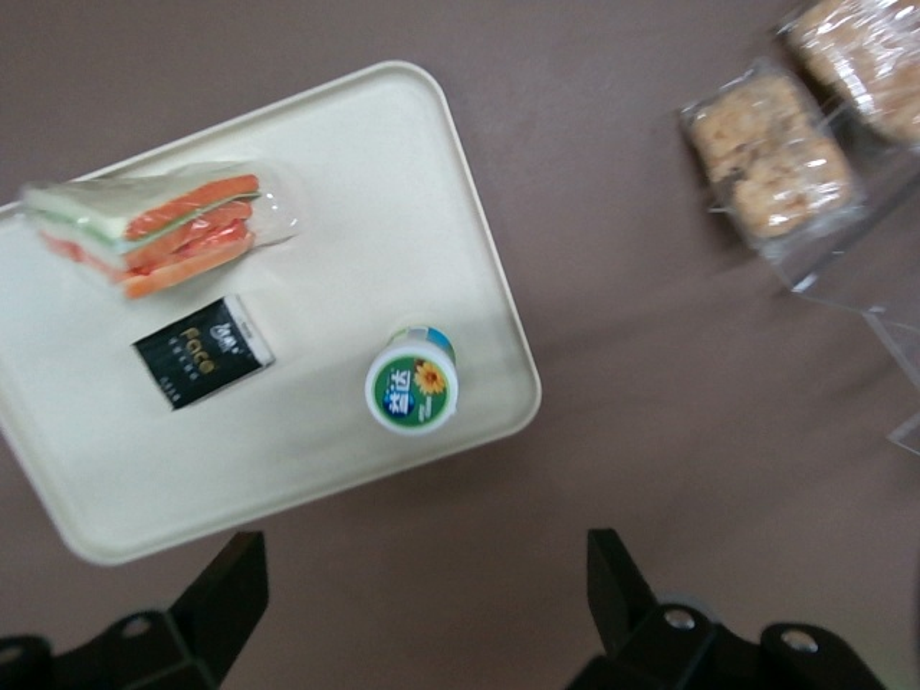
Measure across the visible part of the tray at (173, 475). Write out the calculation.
True size ≈ 27.0 cm
Edges: (181, 139), (303, 502)
Size in pixels = √((303 − 181)² + (502 − 139)²) = 383 px
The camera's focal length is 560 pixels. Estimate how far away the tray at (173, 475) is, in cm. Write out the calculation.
Distance from the camera = focal length × true size / size in pixels = 560 × 27.0 / 383 = 39.5 cm
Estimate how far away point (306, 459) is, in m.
0.416
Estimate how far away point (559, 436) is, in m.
0.417
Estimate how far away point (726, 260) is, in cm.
39.2
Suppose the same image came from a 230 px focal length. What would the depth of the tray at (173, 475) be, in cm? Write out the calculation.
Distance from the camera = focal length × true size / size in pixels = 230 × 27.0 / 383 = 16.2 cm
